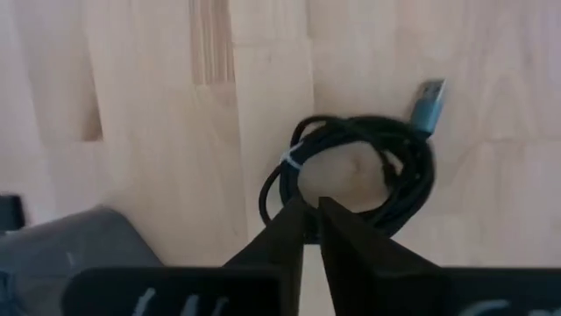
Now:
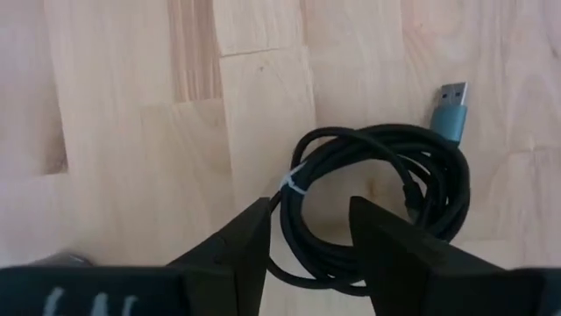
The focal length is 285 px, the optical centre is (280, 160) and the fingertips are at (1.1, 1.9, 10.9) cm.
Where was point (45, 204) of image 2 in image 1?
[83, 166]
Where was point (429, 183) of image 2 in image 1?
[403, 163]
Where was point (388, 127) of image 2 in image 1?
[372, 118]
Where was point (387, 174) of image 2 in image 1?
[370, 154]
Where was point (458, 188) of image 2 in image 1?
[425, 169]
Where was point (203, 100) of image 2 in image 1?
[218, 83]
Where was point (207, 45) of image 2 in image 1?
[222, 34]
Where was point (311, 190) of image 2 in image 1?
[306, 165]
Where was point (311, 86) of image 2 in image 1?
[311, 75]
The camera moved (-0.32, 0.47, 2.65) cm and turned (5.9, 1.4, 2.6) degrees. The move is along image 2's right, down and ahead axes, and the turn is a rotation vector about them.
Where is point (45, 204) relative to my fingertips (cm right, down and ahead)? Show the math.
Match in image 1: (83, 166)
Lens distortion: small
Corrected for the turn = (83, 166) rotated by (-5.9, -1.4, -2.6) degrees = (72, 205)
Shift in x = 72 - 45 = 27 px
Pixels from centre = 72 - 280 = -208 px
Depth = (focal length * move right - pixels from centre * move ahead) / shift = (285 * (-0.32) - (-208) * 2.65) / 27 = (-91.2 - (-551.2)) / 27 = 460 / 27 = 17.0 cm
Right of the camera ≈ -14.2 cm
Down from the camera ≈ 2.7 cm
From the fingertips = (right, down, depth) - fingertips = (-14.2, 2.7, 17.0) - (1.1, 1.9, 10.9) = (-15.3, 0.8, 6.1) cm
Between the fingers? no
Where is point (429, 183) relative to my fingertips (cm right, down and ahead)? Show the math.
Match in image 1: (403, 163)
Lens distortion: small
Corrected for the turn = (403, 163) rotated by (-5.9, -1.4, -2.6) degrees = (396, 187)
Shift in x = 396 - 429 = -33 px
Pixels from centre = 396 - 280 = 116 px
Depth = (focal length * move right - pixels from centre * move ahead) / shift = (285 * (-0.32) - 116 * 2.65) / (-33) = (-91.2 - 307.4) / (-33) = -398.6 / (-33) = 12.1 cm
Right of the camera = (x - centre x) * depth / focal length = (429 - 280) * 12.1 / 285 = 6.3 cm
Down from the camera = (y - centre y) * depth / focal length = (183 - 160) * 12.1 / 285 = 1.0 cm
From the fingertips = (right, down, depth) - fingertips = (6.3, 1.0, 12.1) - (1.1, 1.9, 10.9) = (5.2, -0.9, 1.2) cm
Between the fingers? no
